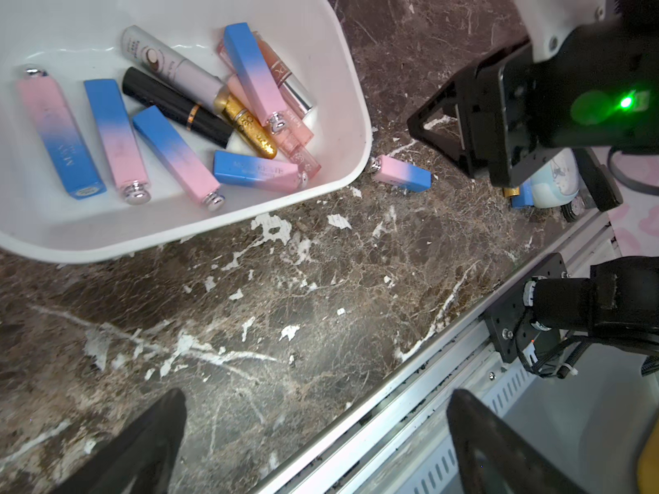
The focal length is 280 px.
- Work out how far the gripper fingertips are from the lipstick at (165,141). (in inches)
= 7.7
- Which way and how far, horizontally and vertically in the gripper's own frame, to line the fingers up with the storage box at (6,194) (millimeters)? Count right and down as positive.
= [-175, -42]
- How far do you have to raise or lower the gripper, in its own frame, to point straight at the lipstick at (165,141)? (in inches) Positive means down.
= -2.4
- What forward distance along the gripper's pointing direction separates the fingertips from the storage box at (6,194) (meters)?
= 0.089
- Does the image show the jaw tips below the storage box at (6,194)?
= yes
